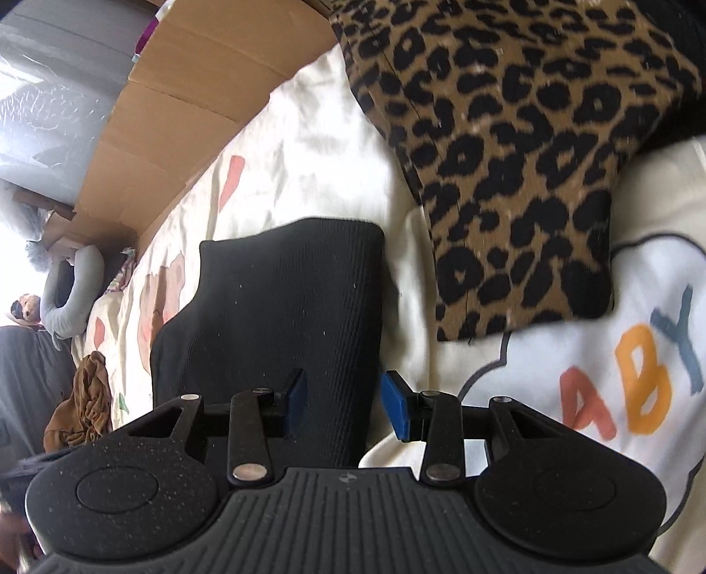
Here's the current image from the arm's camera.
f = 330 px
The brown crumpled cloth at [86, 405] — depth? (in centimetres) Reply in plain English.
The camera sees the brown crumpled cloth at [86, 405] at a depth of 54.9 centimetres.
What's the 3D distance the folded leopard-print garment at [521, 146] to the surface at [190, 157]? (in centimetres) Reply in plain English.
The distance of the folded leopard-print garment at [521, 146] from the surface at [190, 157] is about 55.9 centimetres.
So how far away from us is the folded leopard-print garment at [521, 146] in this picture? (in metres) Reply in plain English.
In camera coordinates, the folded leopard-print garment at [521, 146] has a depth of 0.129 metres.
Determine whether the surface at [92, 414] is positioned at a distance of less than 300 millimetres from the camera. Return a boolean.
False
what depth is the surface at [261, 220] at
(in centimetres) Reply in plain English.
Relative to the camera, the surface at [261, 220] sits at a depth of 31.2 centimetres.
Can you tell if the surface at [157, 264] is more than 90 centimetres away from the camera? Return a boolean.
False
